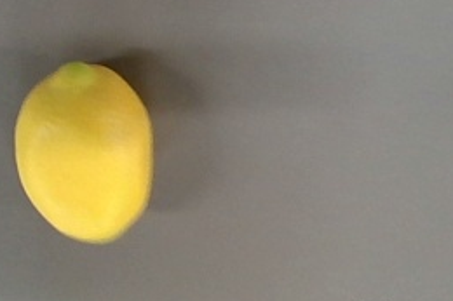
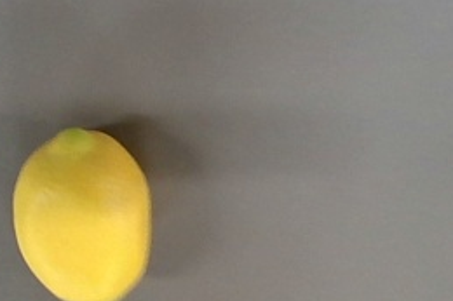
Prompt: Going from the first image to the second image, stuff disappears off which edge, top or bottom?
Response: Bottom.

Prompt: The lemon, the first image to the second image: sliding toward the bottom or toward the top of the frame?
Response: Toward the bottom.

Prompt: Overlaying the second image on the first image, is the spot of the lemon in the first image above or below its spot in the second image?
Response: Above.

